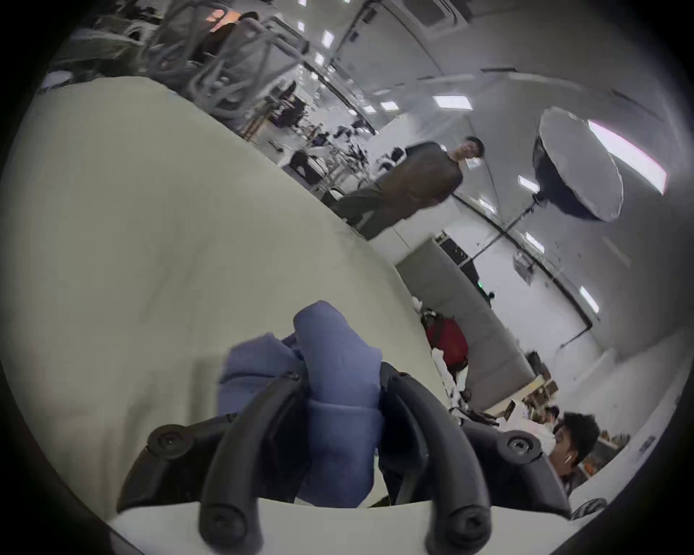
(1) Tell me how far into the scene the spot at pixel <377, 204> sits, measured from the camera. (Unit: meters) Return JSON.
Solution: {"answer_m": 1.48}
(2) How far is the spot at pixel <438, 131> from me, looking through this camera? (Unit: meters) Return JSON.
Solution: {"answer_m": 4.77}
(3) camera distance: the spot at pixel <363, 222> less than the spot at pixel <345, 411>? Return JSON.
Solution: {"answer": false}
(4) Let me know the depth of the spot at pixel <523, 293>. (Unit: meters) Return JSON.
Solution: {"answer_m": 4.53}
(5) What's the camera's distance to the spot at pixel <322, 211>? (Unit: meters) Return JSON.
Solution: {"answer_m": 0.95}
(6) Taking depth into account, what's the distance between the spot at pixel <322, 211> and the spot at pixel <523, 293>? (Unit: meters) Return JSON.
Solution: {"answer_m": 6.37}
